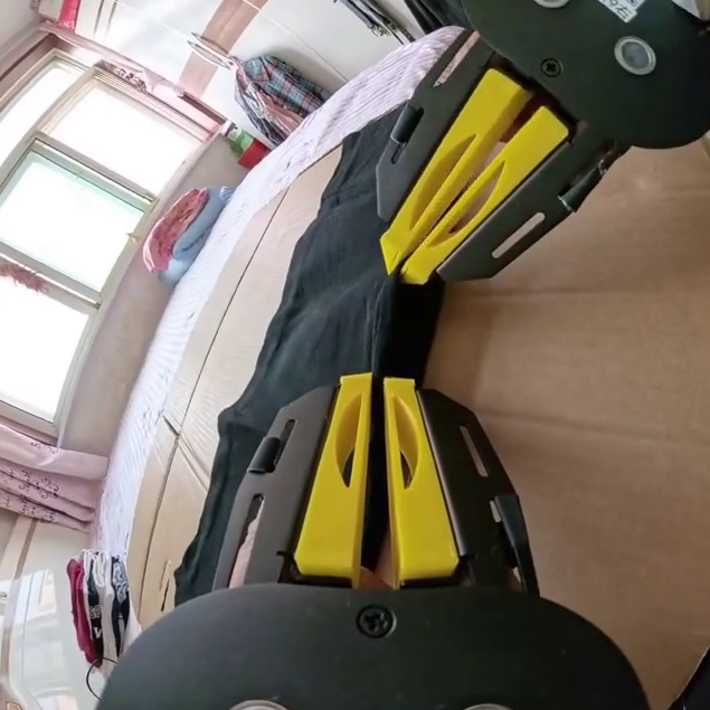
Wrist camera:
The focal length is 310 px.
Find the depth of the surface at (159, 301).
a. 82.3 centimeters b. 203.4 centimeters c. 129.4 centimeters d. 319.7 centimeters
d
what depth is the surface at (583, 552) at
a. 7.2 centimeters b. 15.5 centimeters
b
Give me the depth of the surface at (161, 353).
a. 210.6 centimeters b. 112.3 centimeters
a
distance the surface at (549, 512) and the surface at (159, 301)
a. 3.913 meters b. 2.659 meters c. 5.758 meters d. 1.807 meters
a
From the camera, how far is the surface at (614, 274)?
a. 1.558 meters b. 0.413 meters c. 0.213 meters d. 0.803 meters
c
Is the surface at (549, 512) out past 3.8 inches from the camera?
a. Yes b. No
a
